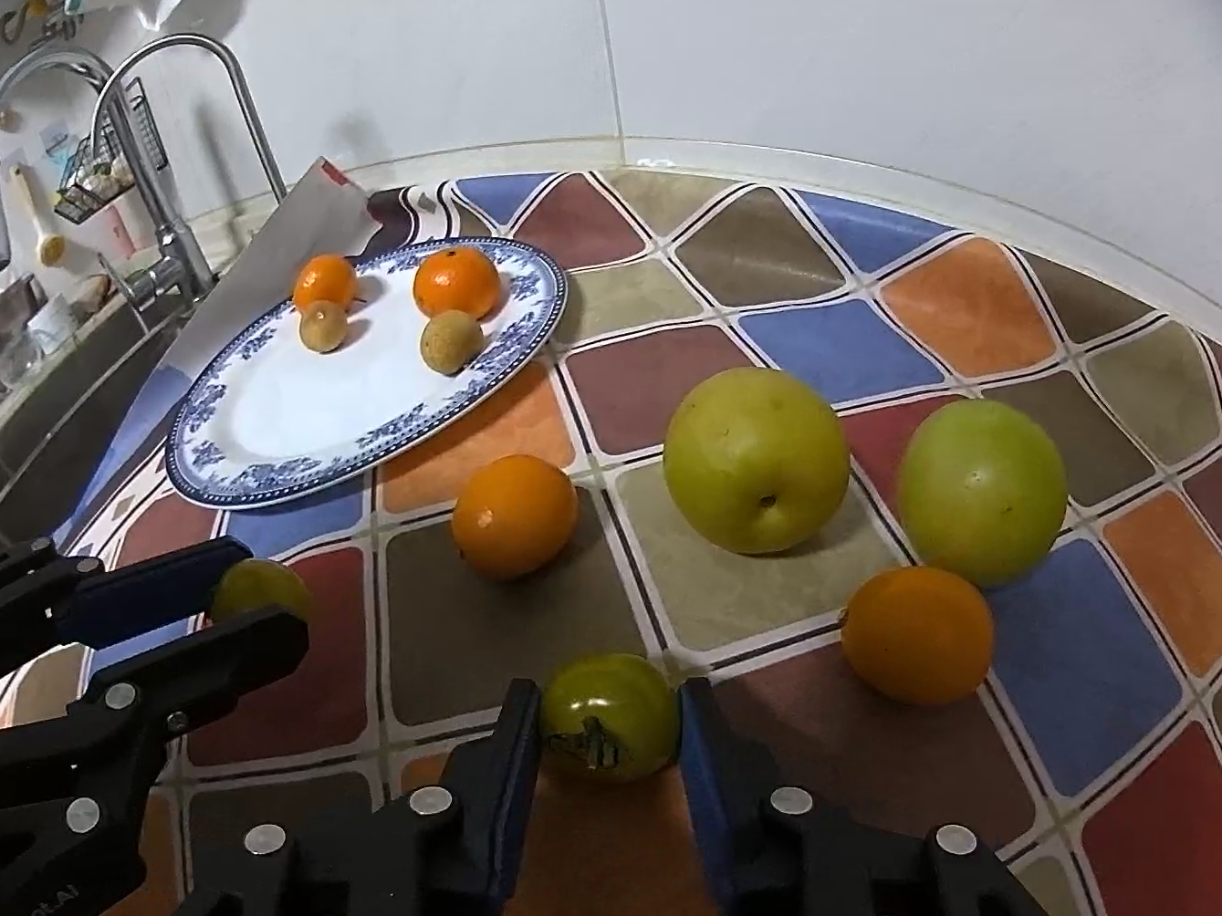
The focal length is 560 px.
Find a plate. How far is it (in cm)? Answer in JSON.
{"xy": [273, 423], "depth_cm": 22.8}
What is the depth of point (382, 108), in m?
0.301
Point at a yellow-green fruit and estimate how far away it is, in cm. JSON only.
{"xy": [253, 584], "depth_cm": 11.7}
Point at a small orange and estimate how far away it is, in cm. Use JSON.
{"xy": [517, 510], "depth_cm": 14.2}
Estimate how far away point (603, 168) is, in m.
0.270
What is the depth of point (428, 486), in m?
0.186
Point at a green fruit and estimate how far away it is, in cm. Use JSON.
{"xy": [983, 477], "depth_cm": 11.3}
